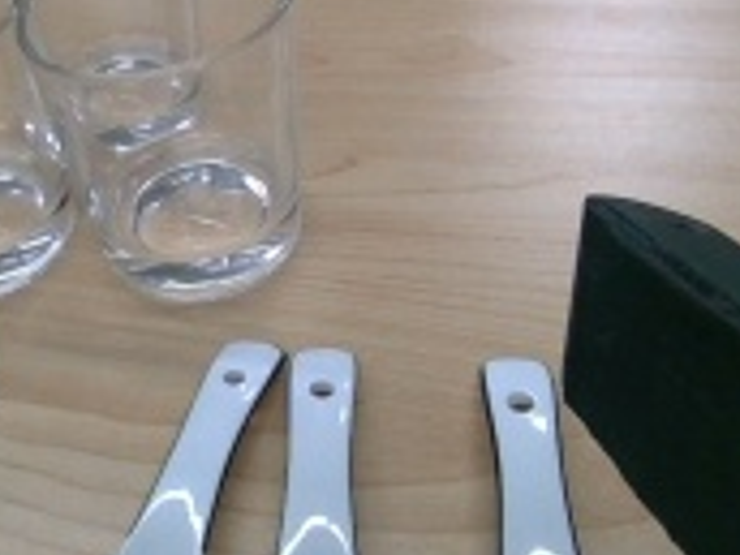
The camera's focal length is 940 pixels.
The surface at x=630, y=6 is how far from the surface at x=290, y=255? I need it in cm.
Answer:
approx 18 centimeters
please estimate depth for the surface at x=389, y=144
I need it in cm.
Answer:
Roughly 32 centimeters from the viewpoint.
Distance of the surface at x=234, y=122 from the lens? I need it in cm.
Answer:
23 centimeters.
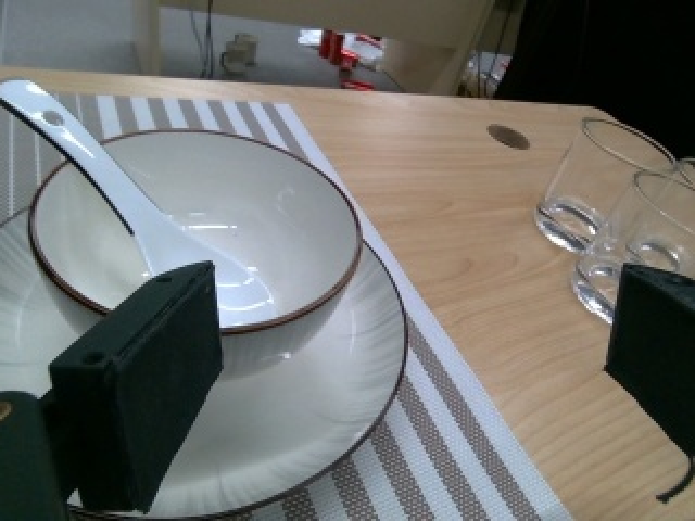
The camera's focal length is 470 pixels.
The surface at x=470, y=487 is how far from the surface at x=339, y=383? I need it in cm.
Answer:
approx 7 centimeters
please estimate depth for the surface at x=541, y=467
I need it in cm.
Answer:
Roughly 22 centimeters from the viewpoint.
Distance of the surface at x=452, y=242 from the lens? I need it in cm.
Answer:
33 centimeters.
